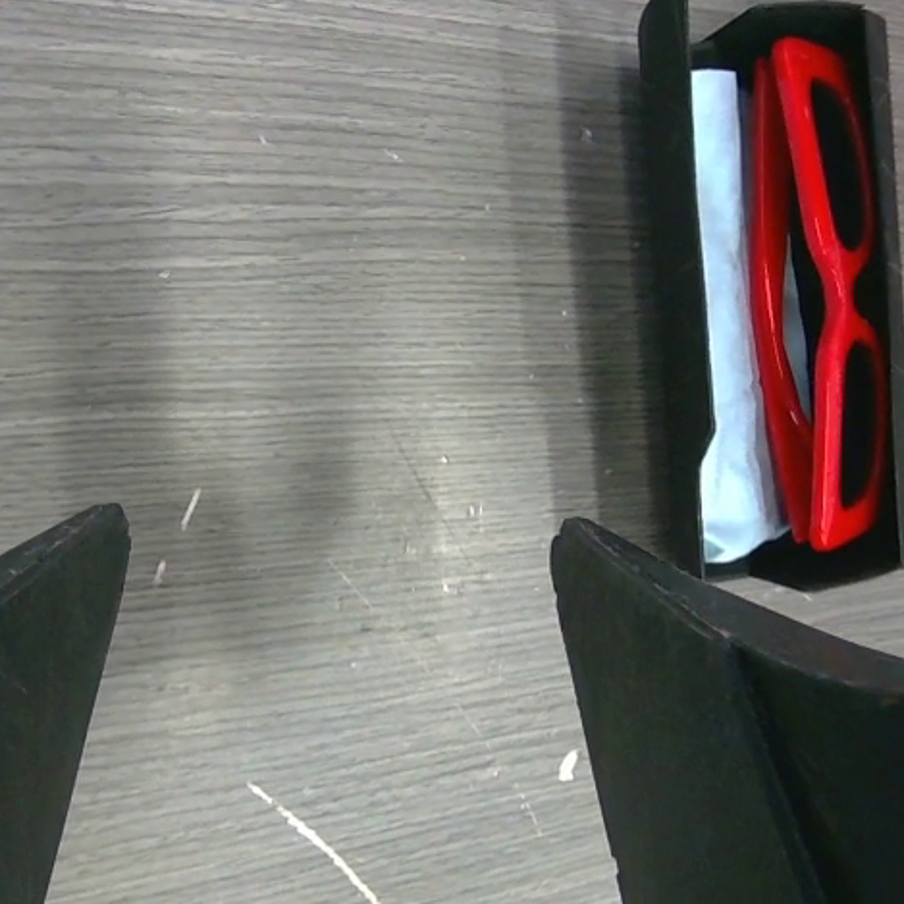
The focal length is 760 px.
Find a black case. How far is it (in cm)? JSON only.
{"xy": [847, 27], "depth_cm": 20.7}
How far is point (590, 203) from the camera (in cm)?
21.9
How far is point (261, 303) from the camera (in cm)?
19.1
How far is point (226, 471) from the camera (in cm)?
19.0
